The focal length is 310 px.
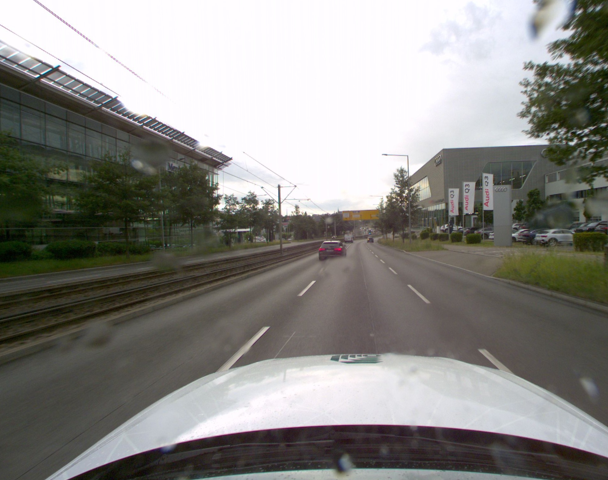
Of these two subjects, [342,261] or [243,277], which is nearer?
[243,277]

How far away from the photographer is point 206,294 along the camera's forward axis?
31.1 feet

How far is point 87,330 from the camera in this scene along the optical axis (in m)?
5.83

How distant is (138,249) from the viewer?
4349 centimetres

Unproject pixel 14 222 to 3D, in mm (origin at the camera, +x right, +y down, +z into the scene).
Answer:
(-18690, -1151, 23701)

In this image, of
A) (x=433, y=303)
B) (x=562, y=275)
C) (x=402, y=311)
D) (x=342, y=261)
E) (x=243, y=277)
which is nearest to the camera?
(x=402, y=311)

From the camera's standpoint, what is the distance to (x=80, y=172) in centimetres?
2938

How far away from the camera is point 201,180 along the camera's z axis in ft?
143

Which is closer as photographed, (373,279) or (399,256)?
(373,279)

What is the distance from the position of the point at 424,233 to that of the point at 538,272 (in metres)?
53.2

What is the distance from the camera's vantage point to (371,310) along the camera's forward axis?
6320 mm

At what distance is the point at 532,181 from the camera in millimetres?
64741

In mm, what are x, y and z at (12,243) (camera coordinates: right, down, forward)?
(-23973, 274, 30271)

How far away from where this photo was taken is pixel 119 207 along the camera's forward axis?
104 feet

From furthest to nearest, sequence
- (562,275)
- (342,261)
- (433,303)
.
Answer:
(342,261)
(562,275)
(433,303)

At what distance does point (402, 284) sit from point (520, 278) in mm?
3749

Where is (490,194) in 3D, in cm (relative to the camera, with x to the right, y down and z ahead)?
(2031, -492, 3071)

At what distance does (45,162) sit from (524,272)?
27.9 metres

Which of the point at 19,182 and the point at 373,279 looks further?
the point at 19,182

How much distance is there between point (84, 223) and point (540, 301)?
117ft

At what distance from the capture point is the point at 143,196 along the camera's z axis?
32506 millimetres

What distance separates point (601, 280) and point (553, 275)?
1.17m

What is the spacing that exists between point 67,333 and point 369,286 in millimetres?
7046
